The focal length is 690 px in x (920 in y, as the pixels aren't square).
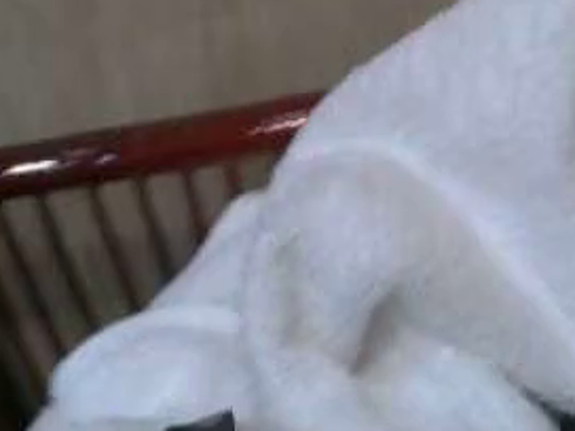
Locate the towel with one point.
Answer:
[525,258]

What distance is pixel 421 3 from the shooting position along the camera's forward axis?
0.31 meters

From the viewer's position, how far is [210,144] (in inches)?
10.69

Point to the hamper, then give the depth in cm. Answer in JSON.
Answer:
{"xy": [41, 167], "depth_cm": 27.6}

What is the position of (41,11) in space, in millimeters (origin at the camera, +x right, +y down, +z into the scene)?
(-107, -68, 315)

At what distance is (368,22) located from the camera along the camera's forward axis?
31.4 centimetres

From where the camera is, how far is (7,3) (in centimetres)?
31.4

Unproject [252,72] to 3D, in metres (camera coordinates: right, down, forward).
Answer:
(-0.015, -0.052, 0.332)

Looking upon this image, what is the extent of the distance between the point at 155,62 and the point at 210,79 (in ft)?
0.09

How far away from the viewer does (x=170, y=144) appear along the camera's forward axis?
274 millimetres

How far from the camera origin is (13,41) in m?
0.32

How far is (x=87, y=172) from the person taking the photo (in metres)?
0.28

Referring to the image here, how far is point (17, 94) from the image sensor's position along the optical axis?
34.0 cm
